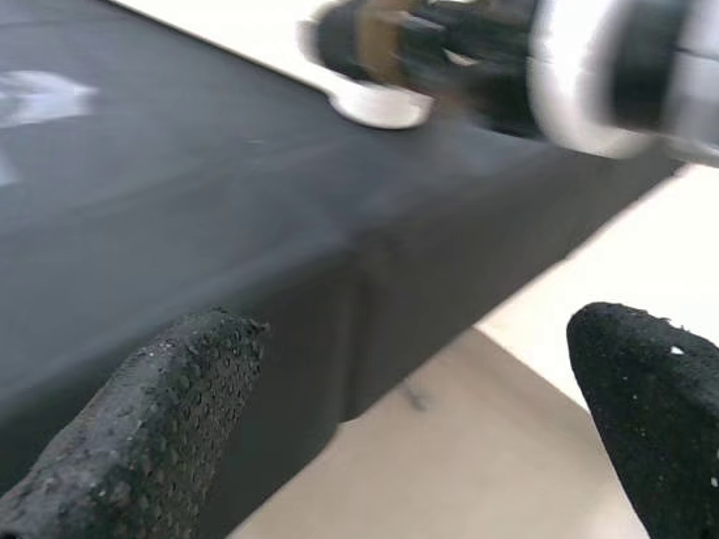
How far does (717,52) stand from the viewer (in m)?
0.134

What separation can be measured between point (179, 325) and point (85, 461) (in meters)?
0.032

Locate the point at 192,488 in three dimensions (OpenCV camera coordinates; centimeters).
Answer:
(-2.2, 2.9, 6.9)

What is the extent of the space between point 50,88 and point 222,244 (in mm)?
168

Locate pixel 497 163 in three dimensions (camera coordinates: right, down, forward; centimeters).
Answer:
(8.5, -6.5, 32.9)

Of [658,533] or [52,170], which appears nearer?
[658,533]

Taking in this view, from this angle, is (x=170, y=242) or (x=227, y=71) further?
(x=227, y=71)

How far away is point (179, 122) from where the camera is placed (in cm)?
30.1

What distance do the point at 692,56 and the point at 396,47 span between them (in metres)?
0.123

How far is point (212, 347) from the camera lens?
0.081 meters

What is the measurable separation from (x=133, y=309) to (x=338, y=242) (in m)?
0.092

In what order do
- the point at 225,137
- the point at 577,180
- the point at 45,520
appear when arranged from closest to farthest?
the point at 45,520 → the point at 225,137 → the point at 577,180

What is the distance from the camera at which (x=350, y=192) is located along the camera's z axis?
0.902 feet

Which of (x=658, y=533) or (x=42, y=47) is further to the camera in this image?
(x=42, y=47)

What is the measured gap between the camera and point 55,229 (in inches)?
8.75

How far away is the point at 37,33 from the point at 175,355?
378mm

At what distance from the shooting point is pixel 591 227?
1.445 ft

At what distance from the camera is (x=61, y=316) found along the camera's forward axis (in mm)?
190

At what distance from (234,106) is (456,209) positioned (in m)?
0.148

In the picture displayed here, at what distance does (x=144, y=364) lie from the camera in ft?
0.237

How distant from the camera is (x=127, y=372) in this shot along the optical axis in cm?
7.2

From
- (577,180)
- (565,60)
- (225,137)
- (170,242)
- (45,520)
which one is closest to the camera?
(45,520)

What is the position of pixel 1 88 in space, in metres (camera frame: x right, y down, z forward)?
(-0.196, -0.100, 0.300)
